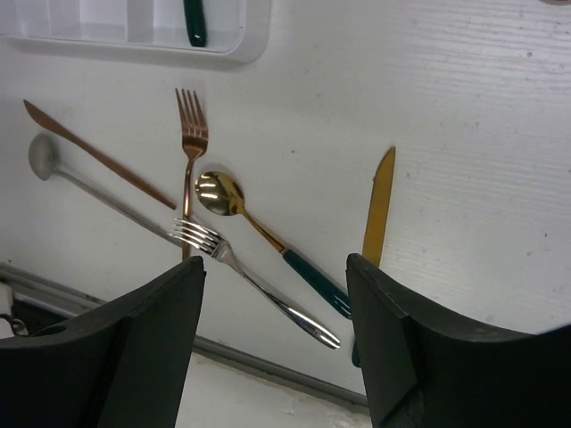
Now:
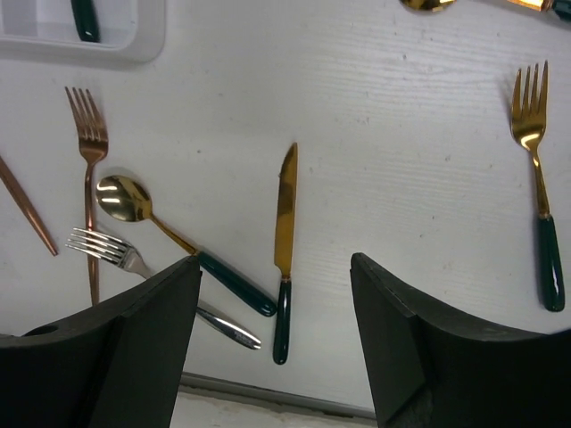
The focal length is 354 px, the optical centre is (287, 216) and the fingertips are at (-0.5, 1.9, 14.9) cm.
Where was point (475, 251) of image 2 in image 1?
out of view
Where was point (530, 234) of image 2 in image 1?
out of view
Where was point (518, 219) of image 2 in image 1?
out of view
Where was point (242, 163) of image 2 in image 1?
[336, 165]
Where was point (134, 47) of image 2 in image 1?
[239, 50]
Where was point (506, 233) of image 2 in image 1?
out of view
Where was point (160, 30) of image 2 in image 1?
[263, 31]
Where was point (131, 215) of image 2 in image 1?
[226, 210]
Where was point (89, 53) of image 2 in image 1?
[199, 57]
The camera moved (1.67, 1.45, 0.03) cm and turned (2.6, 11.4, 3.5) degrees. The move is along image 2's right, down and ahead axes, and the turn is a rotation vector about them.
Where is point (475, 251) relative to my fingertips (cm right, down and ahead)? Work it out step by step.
Match in image 1: out of view, so can't triangulate
Depth ~ 28.4 cm
Right of the camera ~ 15.3 cm
Down from the camera ~ 2.8 cm
Offset = (right, down, depth) - fingertips = (15.3, 2.8, 28.4) - (-0.5, 1.9, 14.9) = (15.8, 0.9, 13.5) cm
Between the fingers? no
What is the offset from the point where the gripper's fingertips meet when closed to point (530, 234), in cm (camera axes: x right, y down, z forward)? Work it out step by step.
Match in image 1: out of view, so can't triangulate
Depth ~ 27.6 cm
Right of the camera ~ 19.2 cm
Down from the camera ~ 1.4 cm
Offset = (right, down, depth) - fingertips = (19.2, 1.4, 27.6) - (-0.5, 1.9, 14.9) = (19.7, -0.5, 12.7) cm
Between the fingers? no
